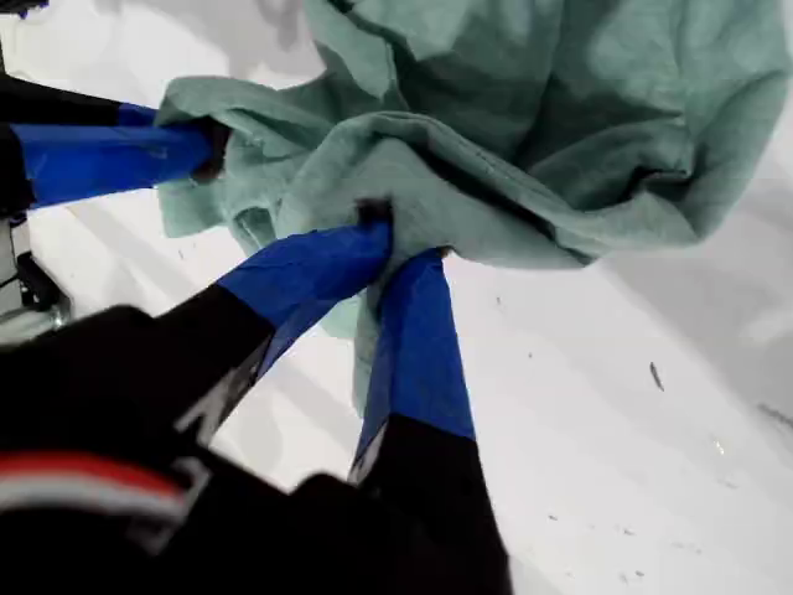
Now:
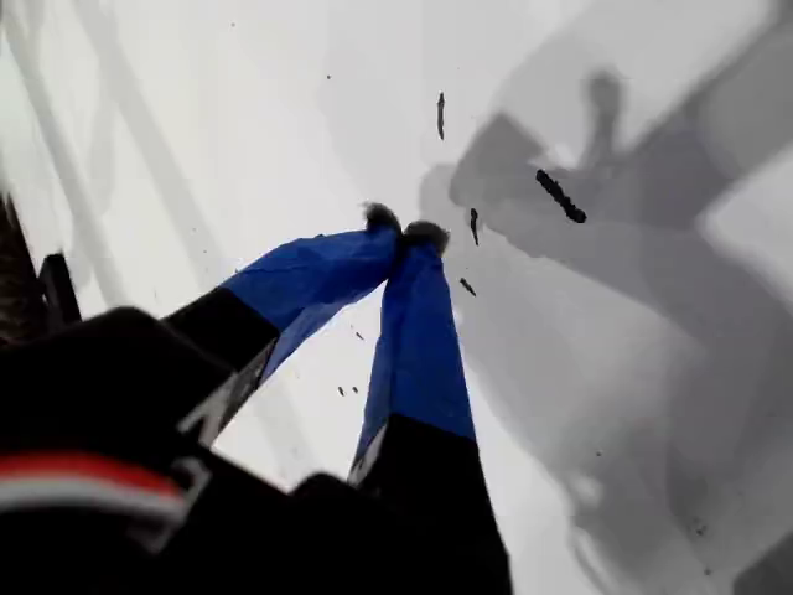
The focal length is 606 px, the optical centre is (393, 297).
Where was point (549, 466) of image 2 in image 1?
out of view
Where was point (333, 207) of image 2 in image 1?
[556, 445]
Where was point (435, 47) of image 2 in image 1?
[627, 331]
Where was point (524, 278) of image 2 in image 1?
[757, 463]
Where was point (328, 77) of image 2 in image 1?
[529, 358]
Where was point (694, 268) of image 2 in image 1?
out of view
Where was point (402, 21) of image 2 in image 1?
[593, 320]
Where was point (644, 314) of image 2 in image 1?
out of view
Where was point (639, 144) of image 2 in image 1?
out of view
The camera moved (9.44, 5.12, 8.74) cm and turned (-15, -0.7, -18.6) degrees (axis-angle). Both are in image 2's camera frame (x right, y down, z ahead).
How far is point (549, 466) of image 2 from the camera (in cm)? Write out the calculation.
Match in image 1: out of view, so can't triangulate
Depth ≈ 18.7 cm
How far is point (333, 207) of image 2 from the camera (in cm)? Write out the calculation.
Match in image 1: (556, 445)
Lens distortion: small
With the camera's turn undone = (556, 445) rotated by (15, 0.7, 18.6) degrees = (529, 330)
Shift in x = 529 - 333 = 196 px
Pixels from centre = 529 - 393 = 136 px
Depth = (focal length × move right - pixels from centre × move ahead) / shift = (606 × 9.44 - 136 × 8.74) / 196 = (5720.64 - 1188.64) / 196 = 4532 / 196 = 23.1 cm
